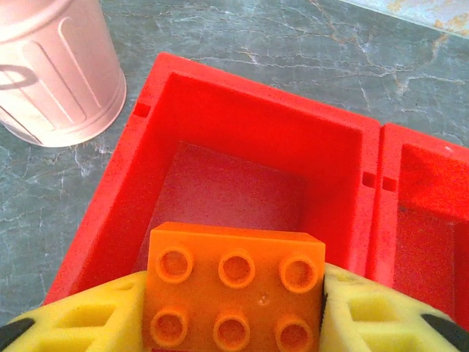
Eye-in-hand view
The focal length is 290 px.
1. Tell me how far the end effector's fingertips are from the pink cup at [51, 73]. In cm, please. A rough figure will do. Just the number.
13
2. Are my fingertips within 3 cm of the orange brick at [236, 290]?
yes
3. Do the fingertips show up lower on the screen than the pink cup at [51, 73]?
yes
